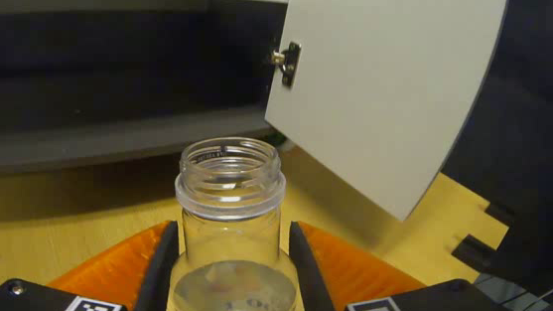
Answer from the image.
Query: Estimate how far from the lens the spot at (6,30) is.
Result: 31.7 cm.
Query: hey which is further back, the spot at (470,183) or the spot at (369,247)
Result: The spot at (470,183).
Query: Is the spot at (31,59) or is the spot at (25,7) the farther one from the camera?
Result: The spot at (31,59).
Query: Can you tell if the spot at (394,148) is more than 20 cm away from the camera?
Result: Yes.
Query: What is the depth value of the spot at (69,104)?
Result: 34.4 cm.
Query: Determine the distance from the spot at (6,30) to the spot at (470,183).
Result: 129.1 cm.
